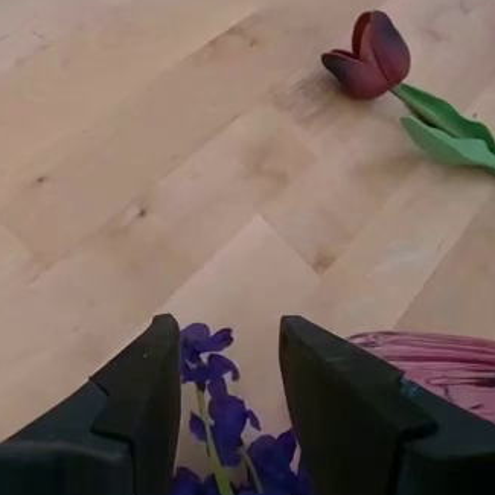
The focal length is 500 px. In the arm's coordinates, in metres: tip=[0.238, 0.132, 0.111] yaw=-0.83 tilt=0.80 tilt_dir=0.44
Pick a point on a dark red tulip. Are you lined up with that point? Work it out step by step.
Dark red tulip: at (370, 67)
Spot straight below the gripper: (129, 409)
Gap right in the picture ≈ 0.129 m
Gap up in the picture ≈ 0.194 m
Picture right, in the arm's axes = (cos(yaw), sin(yaw)) = (cos(-0.83), sin(-0.83)) = (0.675, -0.738)
Picture up, in the arm's axes = (-sin(yaw), cos(yaw)) = (0.738, 0.675)
Move = gap right * picture right + gap up * picture up = 0.129 * (0.675, -0.738) + 0.194 * (0.738, 0.675) = (0.230, 0.036) m
Target = tip + move = (0.238, 0.132) + (0.230, 0.036) = (0.468, 0.168) m
Distance to move = sqrt(0.230^2 + 0.036^2) = 0.233 m
Lined up (within 0.02 m)? 0.233 >= 0.02, so no
